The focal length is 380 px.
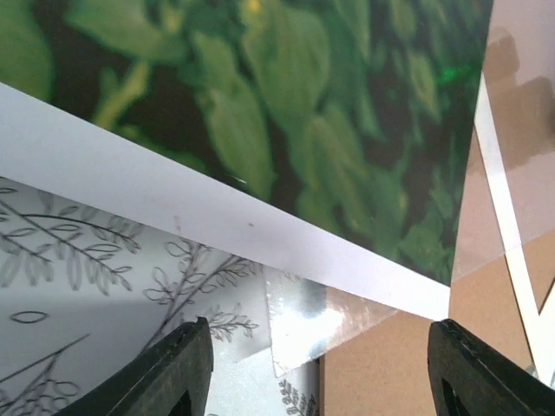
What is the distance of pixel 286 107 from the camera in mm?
111

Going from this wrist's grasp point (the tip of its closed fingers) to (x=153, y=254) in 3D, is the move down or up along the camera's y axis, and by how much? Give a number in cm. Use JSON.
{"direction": "up", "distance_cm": 2.3}

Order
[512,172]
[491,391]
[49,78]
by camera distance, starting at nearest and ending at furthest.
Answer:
[491,391], [49,78], [512,172]

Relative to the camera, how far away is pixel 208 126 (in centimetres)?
9.8

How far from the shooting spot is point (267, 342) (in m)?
0.113

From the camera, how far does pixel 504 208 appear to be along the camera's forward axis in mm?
210

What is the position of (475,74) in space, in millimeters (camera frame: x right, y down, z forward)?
(101, -69, 182)

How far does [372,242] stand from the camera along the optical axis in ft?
0.438

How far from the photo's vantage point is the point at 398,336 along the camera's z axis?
0.483 ft

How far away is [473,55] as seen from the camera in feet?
0.595

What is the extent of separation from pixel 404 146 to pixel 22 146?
0.122 meters

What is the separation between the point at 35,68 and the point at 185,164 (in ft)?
0.113

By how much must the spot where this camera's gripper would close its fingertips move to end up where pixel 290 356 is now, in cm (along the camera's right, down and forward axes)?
(-0.6, 1.2, 2.2)

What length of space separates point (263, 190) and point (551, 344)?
278mm

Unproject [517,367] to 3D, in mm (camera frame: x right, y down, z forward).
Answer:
(42, 28, 61)

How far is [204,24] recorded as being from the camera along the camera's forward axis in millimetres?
97

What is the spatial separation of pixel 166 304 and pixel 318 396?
0.207ft

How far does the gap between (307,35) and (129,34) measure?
0.053 meters

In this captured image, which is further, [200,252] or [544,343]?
[544,343]

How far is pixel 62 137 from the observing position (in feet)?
0.269

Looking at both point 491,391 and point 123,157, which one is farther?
point 123,157

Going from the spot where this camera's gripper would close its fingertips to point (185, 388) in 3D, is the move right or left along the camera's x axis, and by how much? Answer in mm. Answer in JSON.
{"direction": "left", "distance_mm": 30}

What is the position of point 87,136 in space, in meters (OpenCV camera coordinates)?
(-0.041, -0.015, 0.084)

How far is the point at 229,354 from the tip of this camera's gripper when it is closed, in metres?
0.027

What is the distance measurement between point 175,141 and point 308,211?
0.146 feet

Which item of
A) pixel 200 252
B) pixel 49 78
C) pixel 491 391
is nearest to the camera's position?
pixel 491 391

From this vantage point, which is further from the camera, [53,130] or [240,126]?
[240,126]
